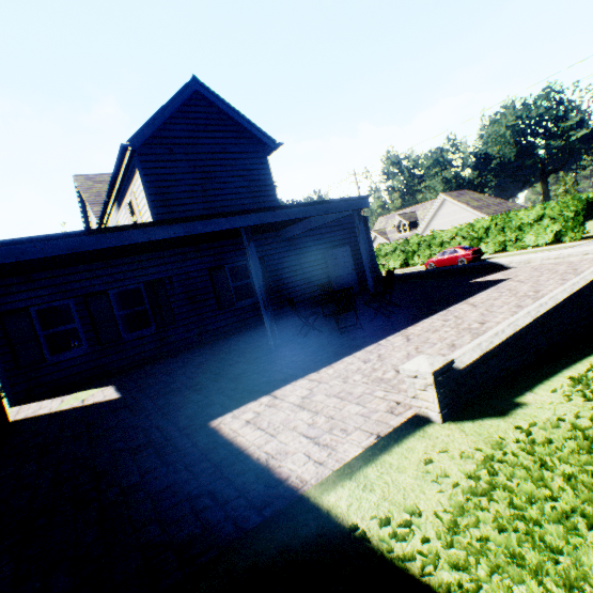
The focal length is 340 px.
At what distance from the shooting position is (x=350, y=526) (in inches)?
98.0

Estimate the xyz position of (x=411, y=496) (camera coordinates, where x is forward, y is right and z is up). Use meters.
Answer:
(2.76, 0.95, -1.64)

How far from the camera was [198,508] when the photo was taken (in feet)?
10.3

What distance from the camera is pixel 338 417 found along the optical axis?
4184 millimetres

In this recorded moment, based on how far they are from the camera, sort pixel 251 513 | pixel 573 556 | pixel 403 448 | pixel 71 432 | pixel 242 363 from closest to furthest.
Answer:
pixel 573 556 → pixel 251 513 → pixel 403 448 → pixel 71 432 → pixel 242 363

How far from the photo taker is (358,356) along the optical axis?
640cm

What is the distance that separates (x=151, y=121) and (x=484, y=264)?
12.8 meters

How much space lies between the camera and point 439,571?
2.08 meters

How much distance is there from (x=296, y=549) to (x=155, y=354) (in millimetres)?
10338

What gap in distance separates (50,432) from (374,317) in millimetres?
7443

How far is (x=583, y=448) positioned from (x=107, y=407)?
781 centimetres

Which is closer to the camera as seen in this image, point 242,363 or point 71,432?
point 71,432

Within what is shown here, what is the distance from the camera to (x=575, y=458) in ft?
8.86

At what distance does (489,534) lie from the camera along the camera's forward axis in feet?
7.18

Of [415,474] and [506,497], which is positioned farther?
[415,474]

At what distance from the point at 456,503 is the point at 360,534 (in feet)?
2.58

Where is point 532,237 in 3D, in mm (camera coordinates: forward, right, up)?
(27541, 19373, 4799)

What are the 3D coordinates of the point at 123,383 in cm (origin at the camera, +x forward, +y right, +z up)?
(917, -458, -230)

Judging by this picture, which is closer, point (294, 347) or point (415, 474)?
point (415, 474)

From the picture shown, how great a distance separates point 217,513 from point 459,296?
8535 mm

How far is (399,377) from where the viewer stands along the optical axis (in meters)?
4.92

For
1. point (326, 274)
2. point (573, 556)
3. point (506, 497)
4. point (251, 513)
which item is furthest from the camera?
point (326, 274)

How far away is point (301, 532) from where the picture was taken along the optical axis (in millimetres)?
2626
